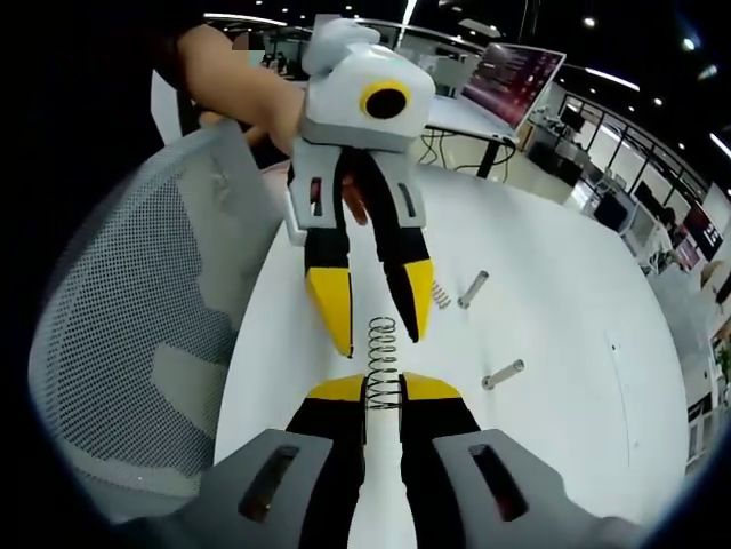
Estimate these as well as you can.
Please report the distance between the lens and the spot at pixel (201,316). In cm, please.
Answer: Close to 20.1 cm.
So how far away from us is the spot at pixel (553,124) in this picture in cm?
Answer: Roughly 330.2 cm.
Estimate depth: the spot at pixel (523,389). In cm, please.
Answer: Around 21.8 cm.
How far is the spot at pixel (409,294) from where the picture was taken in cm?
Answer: Roughly 13.9 cm from the viewpoint.
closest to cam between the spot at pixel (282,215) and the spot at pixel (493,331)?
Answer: The spot at pixel (493,331) is in front.
